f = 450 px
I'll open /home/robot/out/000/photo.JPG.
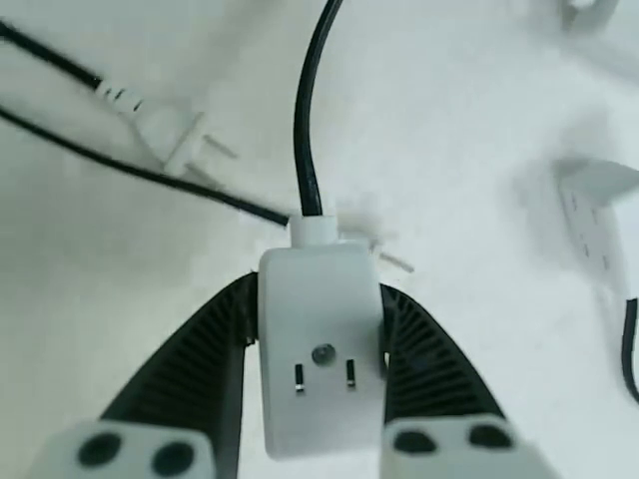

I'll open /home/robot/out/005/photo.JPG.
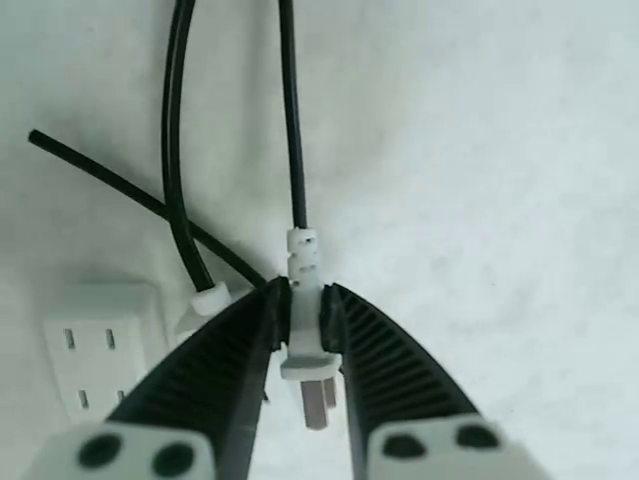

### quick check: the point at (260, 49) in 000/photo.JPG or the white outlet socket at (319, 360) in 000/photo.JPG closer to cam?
the white outlet socket at (319, 360) in 000/photo.JPG

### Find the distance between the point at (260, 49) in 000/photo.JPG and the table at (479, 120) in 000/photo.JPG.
about 86 millimeters

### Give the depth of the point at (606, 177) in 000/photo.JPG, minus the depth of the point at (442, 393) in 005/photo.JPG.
81 millimeters

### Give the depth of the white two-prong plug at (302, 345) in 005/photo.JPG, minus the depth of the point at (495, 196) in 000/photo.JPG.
-64 millimeters

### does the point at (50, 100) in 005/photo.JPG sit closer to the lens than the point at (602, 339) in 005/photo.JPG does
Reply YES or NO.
YES

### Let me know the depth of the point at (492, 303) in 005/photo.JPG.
about 156 millimeters

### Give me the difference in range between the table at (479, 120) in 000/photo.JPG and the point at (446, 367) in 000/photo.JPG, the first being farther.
about 77 millimeters

